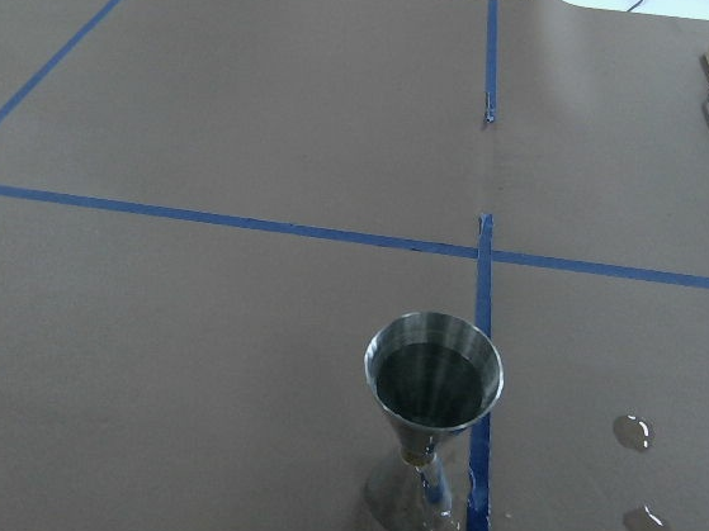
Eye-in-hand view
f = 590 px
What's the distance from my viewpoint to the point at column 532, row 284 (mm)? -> 381 millimeters
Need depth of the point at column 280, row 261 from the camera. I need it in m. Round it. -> 0.39 meters
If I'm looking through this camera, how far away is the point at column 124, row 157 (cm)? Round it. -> 46 centimeters
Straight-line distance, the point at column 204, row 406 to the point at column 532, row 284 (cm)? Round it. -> 22 centimeters
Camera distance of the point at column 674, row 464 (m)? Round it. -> 0.30 meters
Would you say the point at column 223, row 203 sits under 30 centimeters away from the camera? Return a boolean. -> false
